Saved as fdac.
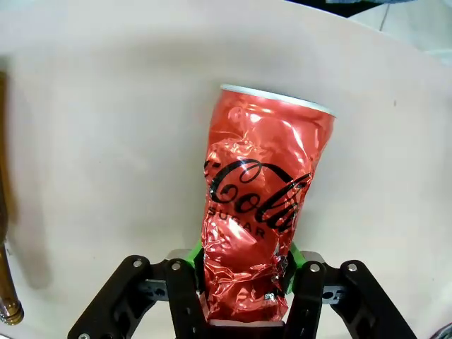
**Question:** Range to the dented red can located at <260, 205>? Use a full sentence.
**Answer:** The distance from the camera to the dented red can located at <260, 205> is 10.2 cm.

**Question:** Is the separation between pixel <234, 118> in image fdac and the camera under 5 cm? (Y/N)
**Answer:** N

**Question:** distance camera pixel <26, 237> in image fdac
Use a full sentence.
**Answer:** Relative to the camera, pixel <26, 237> in image fdac sits at a depth of 14.4 cm.

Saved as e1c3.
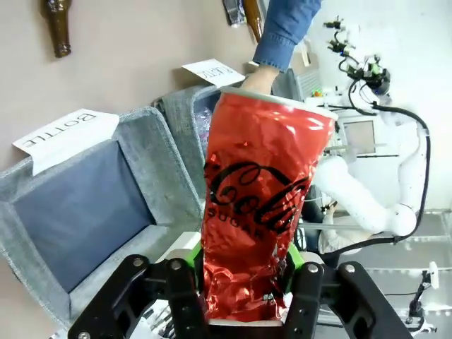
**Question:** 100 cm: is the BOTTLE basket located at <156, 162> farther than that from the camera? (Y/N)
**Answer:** N

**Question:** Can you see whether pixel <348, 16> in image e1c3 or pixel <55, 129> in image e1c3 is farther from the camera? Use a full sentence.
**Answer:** Of pixel <348, 16> in image e1c3 and pixel <55, 129> in image e1c3, the camera is farther from pixel <348, 16> in image e1c3.

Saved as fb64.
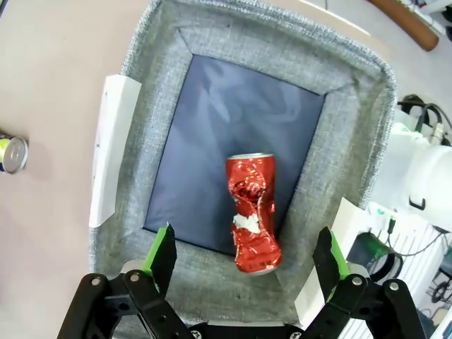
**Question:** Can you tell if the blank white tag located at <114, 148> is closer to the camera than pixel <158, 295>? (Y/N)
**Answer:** N

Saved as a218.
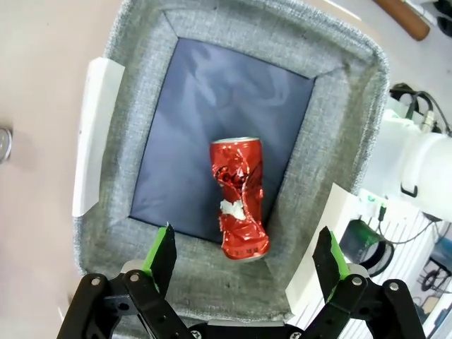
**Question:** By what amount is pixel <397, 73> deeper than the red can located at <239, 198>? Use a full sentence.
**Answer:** The depth gap between the red can located at <239, 198> and the farther pixel <397, 73> is 82.8 cm.

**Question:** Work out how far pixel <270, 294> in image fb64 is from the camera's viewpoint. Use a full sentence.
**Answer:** The distance between the camera and pixel <270, 294> in image fb64 comes out to 27.9 cm.

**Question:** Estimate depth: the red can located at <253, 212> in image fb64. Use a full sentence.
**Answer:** Seen from the camera, the red can located at <253, 212> in image fb64 lies at a depth of 24.9 cm.

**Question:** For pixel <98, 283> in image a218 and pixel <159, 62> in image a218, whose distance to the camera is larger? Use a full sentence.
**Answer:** For pixel <98, 283> in image a218 versus pixel <159, 62> in image a218, the deeper object is pixel <159, 62> in image a218.

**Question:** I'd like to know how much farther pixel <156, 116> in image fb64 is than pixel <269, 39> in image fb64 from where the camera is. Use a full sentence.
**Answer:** Relative to pixel <269, 39> in image fb64, pixel <156, 116> in image fb64 is further back by 3.8 cm.

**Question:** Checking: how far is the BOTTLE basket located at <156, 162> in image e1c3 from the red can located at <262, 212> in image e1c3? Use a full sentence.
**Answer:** The direct distance between the BOTTLE basket located at <156, 162> in image e1c3 and the red can located at <262, 212> in image e1c3 works out to 35.6 cm.

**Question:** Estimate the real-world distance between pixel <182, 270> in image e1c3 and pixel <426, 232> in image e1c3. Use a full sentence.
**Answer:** A straight line from pixel <182, 270> in image e1c3 to pixel <426, 232> in image e1c3 would be 428.8 cm long.

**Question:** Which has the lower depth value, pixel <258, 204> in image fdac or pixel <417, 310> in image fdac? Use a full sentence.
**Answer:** Between pixel <258, 204> in image fdac and pixel <417, 310> in image fdac, the one closer to the camera is pixel <258, 204> in image fdac.

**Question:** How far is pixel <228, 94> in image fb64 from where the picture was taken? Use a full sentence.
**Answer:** Pixel <228, 94> in image fb64 sits 27.0 cm from the camera.

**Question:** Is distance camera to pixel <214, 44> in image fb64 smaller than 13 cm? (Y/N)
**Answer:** N

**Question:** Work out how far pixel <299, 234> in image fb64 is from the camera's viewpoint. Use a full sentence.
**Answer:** The distance between the lens and pixel <299, 234> in image fb64 is 28.0 cm.

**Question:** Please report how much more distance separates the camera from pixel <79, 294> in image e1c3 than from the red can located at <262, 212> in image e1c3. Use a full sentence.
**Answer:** The range offset of pixel <79, 294> in image e1c3 beyond the red can located at <262, 212> in image e1c3 is 20.6 cm.

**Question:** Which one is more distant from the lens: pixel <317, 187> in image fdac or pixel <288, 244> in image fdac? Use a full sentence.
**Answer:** As for pixel <317, 187> in image fdac and pixel <288, 244> in image fdac, the farther away is pixel <317, 187> in image fdac.

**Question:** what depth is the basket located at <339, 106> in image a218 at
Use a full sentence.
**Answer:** The depth at the basket located at <339, 106> in image a218 is 24.6 cm.

